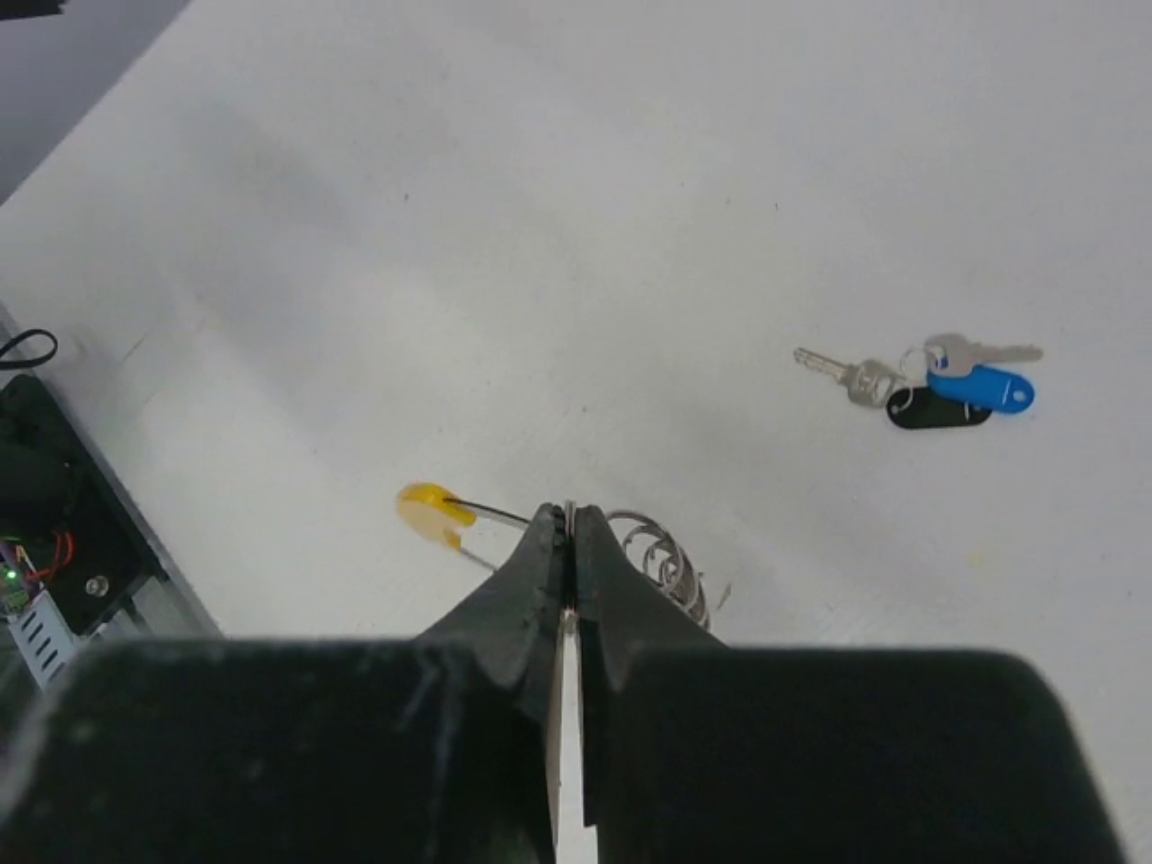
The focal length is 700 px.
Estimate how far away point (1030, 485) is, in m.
0.331
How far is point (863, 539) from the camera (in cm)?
34.5
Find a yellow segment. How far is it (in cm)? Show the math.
Position in the image: (425, 508)
Edges: (421, 533), (447, 490)
Span in the image = sqrt((447 - 421)^2 + (533 - 490)^2) = 50 px
Physical span ≈ 2.9 cm
Distance = focal length * physical span / span in the image = 700 * 2.9 / 50 = 40.6 cm
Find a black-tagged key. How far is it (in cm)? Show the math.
Position in the image: (913, 409)
Edges: (886, 408), (976, 408)
Span in the image = 976 - 886 = 90 px
Physical span ≈ 4.2 cm
Distance = focal length * physical span / span in the image = 700 * 4.2 / 90 = 32.7 cm
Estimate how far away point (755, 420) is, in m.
0.371
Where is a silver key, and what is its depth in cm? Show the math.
Position in the image: (954, 355)
Edges: (931, 356), (1041, 356)
Span in the image = 1041 - 931 = 110 px
Physical span ≈ 5.1 cm
Distance = focal length * physical span / span in the image = 700 * 5.1 / 110 = 32.5 cm
